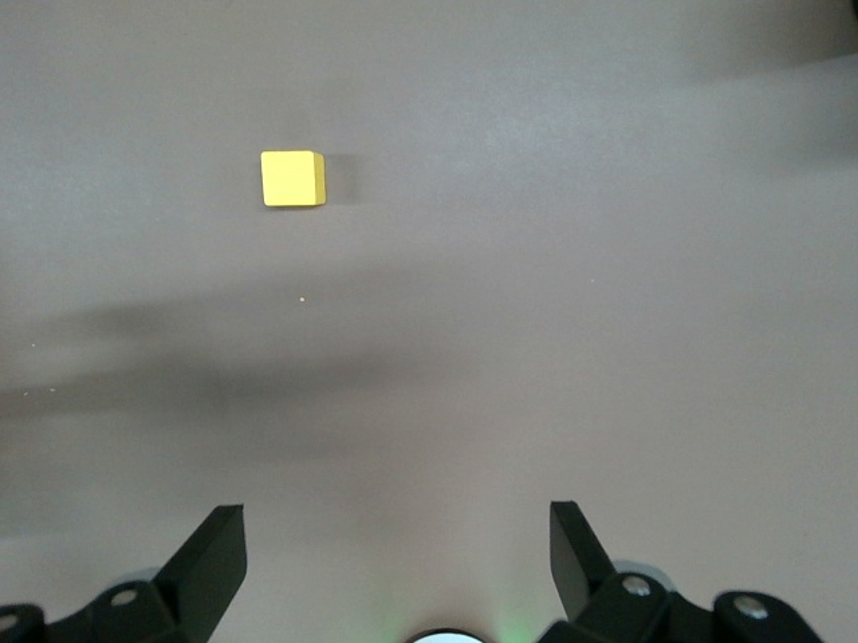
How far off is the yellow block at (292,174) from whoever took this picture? Estimated at 19.0 in.
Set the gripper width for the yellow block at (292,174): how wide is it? I'd put it at 2.2 in.
